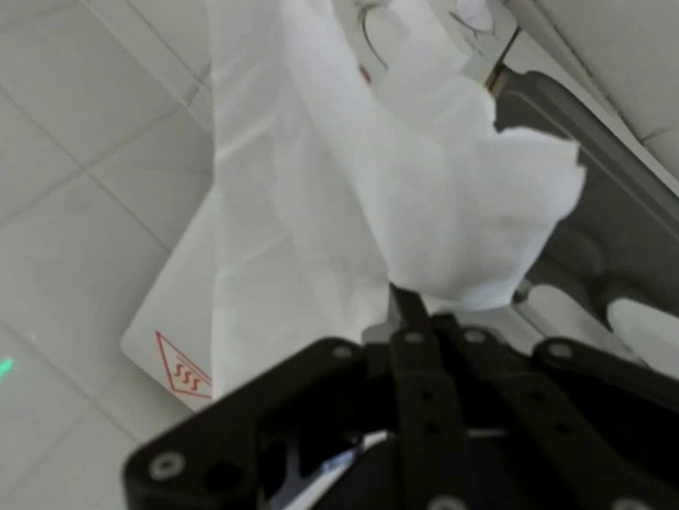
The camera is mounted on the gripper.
3D distance between point 575,297 and point 627,38: 0.165m.
point 368,463 distance from lens: 0.090m.
direct distance point 368,463–point 52,120: 0.359m.
point 627,38 distance from lens: 0.283m.
real distance point 33,127 to point 586,239: 0.379m.
